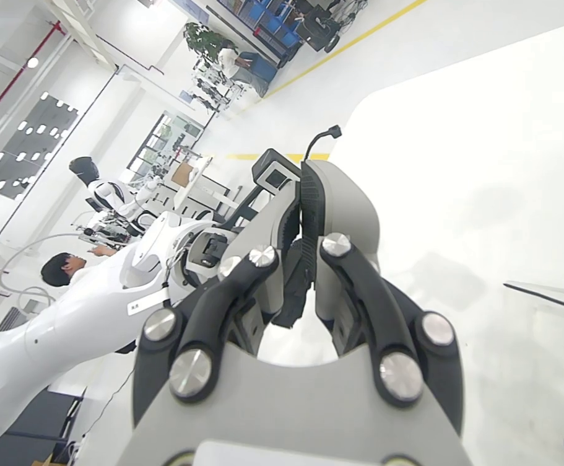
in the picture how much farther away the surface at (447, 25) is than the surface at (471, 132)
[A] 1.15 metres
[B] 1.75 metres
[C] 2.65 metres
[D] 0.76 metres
A
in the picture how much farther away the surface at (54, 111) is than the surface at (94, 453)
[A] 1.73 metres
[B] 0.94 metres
A
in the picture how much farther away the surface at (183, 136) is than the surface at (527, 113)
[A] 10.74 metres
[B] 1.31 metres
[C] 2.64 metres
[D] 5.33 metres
D
